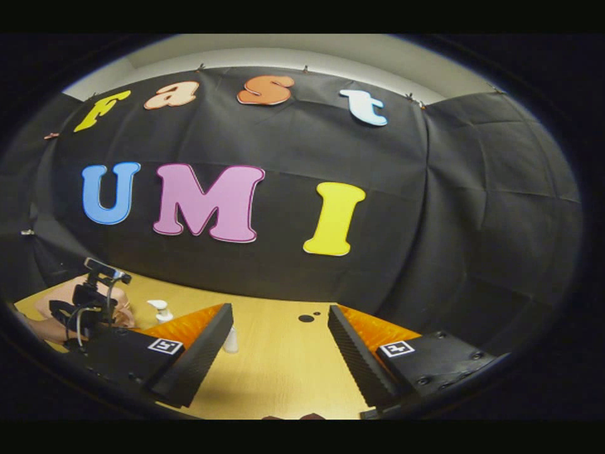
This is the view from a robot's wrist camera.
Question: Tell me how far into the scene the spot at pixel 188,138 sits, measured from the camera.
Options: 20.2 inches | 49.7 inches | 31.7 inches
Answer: 20.2 inches

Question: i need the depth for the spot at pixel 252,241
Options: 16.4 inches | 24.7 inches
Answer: 24.7 inches

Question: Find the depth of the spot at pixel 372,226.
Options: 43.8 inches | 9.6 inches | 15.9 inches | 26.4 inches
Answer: 26.4 inches

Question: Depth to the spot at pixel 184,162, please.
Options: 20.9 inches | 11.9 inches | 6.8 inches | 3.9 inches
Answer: 20.9 inches

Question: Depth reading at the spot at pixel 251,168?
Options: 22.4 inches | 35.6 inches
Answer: 22.4 inches

